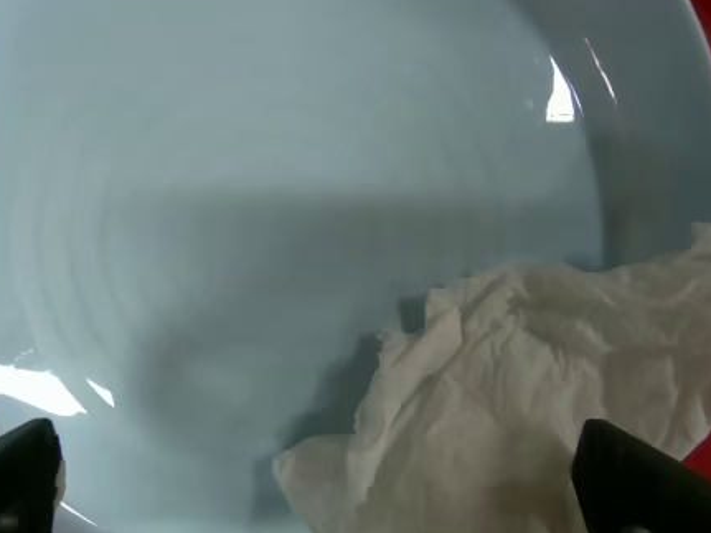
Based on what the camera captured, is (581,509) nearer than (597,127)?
Yes

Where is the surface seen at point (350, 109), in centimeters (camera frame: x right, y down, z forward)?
(-0.1, -3.4, 11.4)

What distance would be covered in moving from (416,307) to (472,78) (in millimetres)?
51

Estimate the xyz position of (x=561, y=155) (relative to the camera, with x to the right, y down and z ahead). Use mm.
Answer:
(45, -24, 120)

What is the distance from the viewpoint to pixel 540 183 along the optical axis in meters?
0.121

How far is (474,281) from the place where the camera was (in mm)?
116

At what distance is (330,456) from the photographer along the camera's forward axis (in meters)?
0.111

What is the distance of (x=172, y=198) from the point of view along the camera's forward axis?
0.113 metres

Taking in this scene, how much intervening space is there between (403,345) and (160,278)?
0.177 feet

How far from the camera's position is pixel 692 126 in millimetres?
110

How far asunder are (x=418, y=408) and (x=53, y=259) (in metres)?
0.081

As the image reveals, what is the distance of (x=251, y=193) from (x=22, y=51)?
0.176ft

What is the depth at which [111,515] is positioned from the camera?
117mm

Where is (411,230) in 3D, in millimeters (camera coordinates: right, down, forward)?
(12, -8, 120)

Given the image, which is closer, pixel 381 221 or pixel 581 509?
pixel 581 509

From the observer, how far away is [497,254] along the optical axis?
12.3 cm

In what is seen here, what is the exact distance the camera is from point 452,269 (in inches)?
4.83

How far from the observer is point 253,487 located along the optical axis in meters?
0.120

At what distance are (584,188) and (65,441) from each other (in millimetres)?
127

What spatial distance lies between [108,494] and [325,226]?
0.077 m
